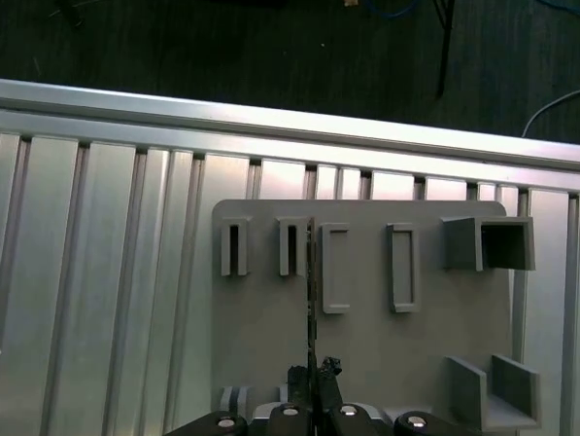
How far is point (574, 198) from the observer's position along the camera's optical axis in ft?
0.952

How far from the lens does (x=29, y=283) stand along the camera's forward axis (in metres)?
0.252

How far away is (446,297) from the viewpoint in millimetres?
267

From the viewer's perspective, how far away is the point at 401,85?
115.4 cm

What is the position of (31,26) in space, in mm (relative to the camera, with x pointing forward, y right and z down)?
(1110, -757, -559)

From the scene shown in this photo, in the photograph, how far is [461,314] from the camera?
0.874 ft

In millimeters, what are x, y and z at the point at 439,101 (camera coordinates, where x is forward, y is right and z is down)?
(1159, 450, -349)

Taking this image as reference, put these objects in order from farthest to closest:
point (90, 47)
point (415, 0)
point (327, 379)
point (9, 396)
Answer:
1. point (415, 0)
2. point (90, 47)
3. point (9, 396)
4. point (327, 379)

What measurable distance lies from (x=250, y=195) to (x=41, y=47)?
46.77 inches

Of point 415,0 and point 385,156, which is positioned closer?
point 385,156

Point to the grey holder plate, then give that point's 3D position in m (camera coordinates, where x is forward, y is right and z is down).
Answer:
(366,350), at (0.260, 0.052, 0.090)

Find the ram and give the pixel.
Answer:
[311, 274]

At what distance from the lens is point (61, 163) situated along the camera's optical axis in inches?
10.21

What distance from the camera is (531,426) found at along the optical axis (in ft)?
0.738

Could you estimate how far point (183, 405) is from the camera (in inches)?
10.00

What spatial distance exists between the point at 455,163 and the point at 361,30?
103.3 cm

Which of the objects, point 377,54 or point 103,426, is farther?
point 377,54

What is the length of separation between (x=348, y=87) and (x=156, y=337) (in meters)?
1.033

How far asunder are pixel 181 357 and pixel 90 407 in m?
0.067
